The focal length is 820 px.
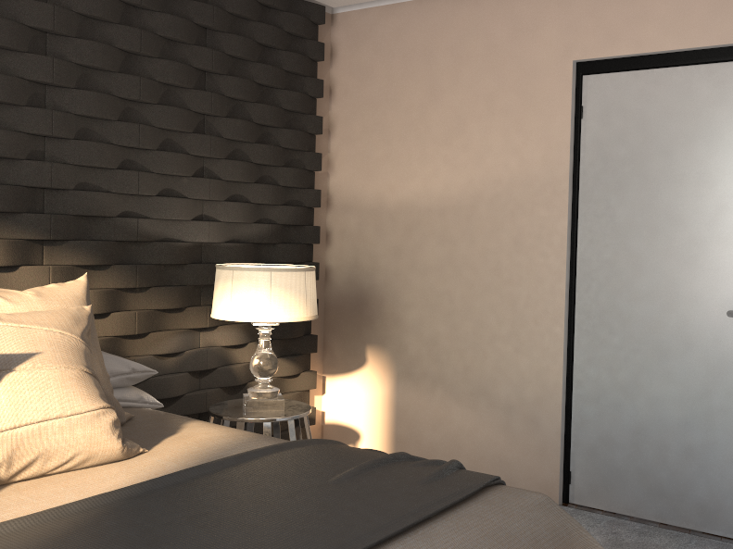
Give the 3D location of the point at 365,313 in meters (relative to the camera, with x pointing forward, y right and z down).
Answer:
(4.51, 0.00, 0.21)

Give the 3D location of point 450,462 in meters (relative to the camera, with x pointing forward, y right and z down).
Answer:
(2.27, 0.24, 0.52)

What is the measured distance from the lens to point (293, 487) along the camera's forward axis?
1.98 meters

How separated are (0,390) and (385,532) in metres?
1.00

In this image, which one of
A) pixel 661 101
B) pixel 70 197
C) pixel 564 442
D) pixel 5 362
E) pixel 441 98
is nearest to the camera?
pixel 5 362

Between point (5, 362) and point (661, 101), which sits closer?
point (5, 362)

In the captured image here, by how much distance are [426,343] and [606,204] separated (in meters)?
1.19

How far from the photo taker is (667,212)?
11.6ft

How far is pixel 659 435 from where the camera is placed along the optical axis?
358 cm

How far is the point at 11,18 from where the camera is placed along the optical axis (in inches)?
121

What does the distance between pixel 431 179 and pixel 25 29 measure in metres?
2.00

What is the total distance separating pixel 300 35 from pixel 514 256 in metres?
1.63

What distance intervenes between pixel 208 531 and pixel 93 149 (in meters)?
2.08

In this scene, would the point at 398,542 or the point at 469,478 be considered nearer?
the point at 398,542

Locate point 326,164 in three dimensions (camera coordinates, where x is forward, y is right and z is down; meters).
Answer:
(4.64, -0.22, -0.63)

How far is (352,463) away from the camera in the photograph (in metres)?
2.22

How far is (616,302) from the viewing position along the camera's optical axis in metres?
3.68

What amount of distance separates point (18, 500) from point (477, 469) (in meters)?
2.60

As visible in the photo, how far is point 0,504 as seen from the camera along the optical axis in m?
1.90

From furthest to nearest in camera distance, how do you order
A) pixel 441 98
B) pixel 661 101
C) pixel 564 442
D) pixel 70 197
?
pixel 441 98 → pixel 564 442 → pixel 661 101 → pixel 70 197

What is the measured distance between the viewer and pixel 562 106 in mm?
3767

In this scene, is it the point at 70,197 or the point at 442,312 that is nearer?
the point at 70,197

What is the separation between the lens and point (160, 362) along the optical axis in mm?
3703
